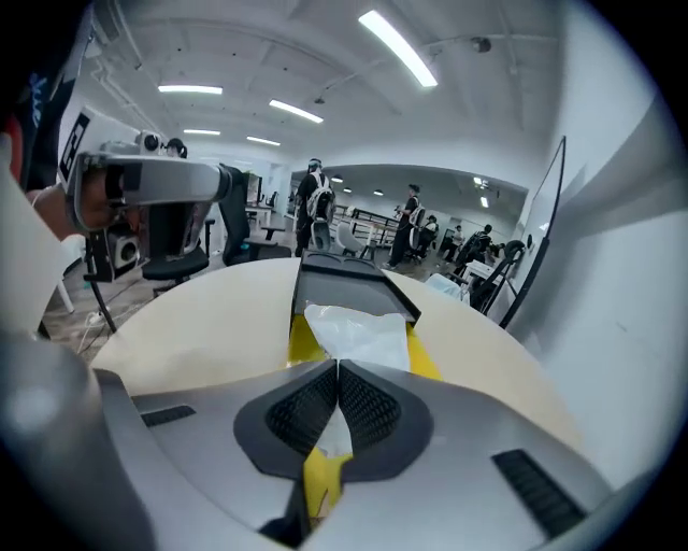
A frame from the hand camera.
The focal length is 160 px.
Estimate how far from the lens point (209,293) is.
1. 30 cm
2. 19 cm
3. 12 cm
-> 1
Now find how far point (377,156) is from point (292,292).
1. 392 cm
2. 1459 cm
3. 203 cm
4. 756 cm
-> 1
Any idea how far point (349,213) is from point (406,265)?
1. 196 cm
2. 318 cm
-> 1
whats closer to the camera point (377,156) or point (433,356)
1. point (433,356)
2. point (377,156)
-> 1
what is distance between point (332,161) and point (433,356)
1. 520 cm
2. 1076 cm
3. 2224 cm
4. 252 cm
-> 1
